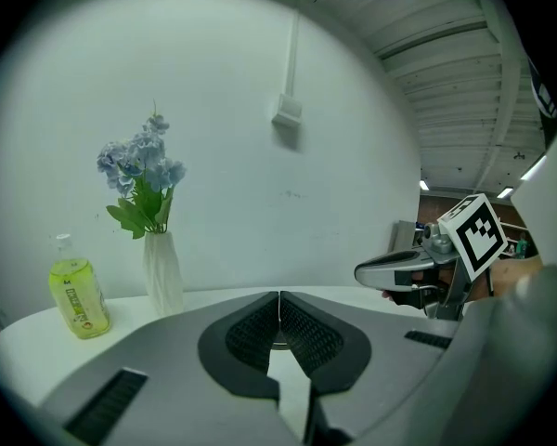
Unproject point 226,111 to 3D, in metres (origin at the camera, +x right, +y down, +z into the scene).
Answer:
(-0.150, -0.322, 0.326)

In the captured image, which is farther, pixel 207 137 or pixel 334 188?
pixel 334 188

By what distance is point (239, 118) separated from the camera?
347 mm

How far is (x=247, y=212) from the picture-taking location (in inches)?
16.10

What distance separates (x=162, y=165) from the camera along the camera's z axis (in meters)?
0.153

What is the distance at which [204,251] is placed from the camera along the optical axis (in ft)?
1.211

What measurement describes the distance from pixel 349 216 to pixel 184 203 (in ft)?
2.164

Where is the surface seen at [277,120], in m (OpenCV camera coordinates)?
(-0.004, -0.324, 0.385)

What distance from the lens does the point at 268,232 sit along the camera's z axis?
45.1cm

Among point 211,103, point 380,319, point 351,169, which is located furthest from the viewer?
point 351,169

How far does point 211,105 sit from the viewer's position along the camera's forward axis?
0.304 m

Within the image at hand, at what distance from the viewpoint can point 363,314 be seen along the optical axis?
66 millimetres

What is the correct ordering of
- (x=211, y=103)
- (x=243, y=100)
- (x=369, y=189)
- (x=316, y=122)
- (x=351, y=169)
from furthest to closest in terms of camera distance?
(x=369, y=189), (x=351, y=169), (x=316, y=122), (x=243, y=100), (x=211, y=103)

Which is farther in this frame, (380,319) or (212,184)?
(212,184)

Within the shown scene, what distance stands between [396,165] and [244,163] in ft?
3.704

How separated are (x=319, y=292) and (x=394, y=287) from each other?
347 millimetres

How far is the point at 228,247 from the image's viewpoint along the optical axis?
0.400 m

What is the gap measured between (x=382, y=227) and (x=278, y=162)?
2.706 feet

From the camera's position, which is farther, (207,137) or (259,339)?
(207,137)

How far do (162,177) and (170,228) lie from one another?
0.716 ft

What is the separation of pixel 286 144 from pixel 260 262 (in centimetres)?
40.1

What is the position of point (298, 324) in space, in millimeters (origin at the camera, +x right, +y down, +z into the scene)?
(13, 67, 80)

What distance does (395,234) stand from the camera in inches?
38.12
